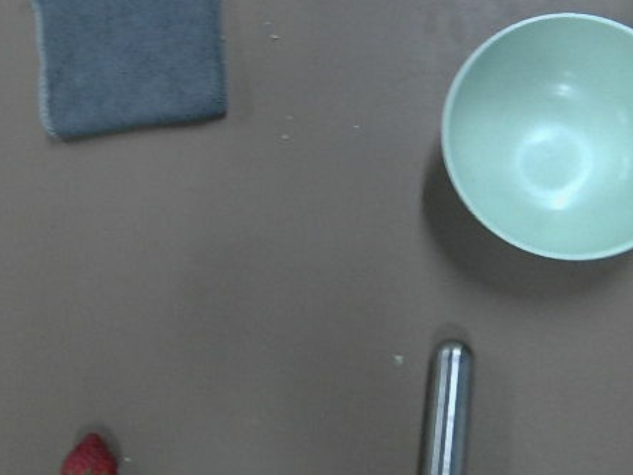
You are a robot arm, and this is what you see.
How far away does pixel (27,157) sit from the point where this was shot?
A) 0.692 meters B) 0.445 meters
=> B)
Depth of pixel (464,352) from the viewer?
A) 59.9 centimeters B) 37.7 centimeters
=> B)
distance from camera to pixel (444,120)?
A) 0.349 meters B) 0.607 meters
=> A)
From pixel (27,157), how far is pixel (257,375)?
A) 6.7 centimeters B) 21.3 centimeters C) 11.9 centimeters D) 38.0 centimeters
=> B)
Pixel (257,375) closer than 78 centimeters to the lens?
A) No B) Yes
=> B)
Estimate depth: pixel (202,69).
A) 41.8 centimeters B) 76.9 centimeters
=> A)
